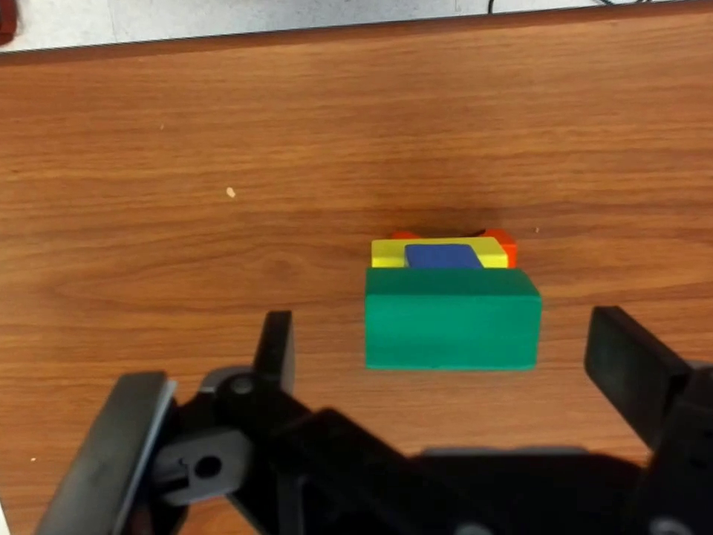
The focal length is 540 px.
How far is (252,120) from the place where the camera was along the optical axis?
0.294m

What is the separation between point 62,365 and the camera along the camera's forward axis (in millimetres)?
346

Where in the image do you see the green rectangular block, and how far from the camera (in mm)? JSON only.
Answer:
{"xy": [452, 322], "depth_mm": 189}

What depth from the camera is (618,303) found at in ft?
1.054

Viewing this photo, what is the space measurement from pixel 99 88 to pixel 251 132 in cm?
8.4

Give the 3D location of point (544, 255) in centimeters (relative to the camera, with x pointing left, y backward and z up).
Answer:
(-10.8, -31.3, 0.7)

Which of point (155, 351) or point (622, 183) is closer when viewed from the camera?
point (622, 183)

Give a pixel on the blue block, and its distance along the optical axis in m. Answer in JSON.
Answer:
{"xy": [443, 256], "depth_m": 0.231}

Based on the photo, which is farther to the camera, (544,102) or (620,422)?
(620,422)

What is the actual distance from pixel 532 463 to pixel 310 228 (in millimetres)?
232

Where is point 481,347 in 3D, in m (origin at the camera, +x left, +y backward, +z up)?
(-0.044, -0.190, -0.028)

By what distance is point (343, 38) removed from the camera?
0.917 ft

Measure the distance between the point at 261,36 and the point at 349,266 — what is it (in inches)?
5.24

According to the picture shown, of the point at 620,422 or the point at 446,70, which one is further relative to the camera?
the point at 620,422

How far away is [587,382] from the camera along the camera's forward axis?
33.9 centimetres

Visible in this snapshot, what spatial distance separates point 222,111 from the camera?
0.960 feet

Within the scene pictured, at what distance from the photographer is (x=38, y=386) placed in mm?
352

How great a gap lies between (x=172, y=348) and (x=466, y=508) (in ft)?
0.978

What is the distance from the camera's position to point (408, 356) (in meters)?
0.194
